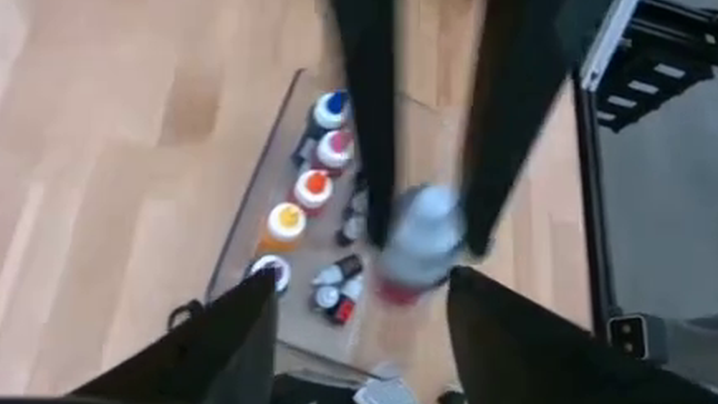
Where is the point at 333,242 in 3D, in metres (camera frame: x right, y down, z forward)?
(-0.026, 0.039, 0.516)

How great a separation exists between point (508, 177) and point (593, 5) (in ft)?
0.104

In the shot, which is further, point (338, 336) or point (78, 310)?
point (338, 336)

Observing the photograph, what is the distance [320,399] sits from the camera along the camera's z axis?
436 mm

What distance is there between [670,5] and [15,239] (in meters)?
0.844

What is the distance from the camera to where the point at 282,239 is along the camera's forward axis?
404mm

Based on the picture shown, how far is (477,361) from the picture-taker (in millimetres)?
91

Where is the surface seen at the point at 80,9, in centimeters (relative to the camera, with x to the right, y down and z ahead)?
(-27.8, -19.2, 51.1)

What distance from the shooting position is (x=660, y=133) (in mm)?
1944

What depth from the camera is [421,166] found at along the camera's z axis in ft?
1.899

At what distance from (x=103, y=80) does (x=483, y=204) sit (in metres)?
0.489

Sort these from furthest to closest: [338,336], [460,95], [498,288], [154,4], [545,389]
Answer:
[460,95]
[154,4]
[338,336]
[498,288]
[545,389]

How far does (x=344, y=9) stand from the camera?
0.301 feet

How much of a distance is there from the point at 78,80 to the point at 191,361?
50.4 centimetres

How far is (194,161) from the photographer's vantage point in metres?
0.498

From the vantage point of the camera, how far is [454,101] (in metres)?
0.625

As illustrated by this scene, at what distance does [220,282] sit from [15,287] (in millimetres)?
164

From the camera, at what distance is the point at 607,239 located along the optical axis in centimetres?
62.7

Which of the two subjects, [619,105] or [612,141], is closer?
[619,105]

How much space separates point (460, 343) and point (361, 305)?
410 mm

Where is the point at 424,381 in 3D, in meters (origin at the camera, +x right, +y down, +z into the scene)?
(0.059, 0.165, 0.500)

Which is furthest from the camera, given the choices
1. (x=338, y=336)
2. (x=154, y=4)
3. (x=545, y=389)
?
(x=154, y=4)
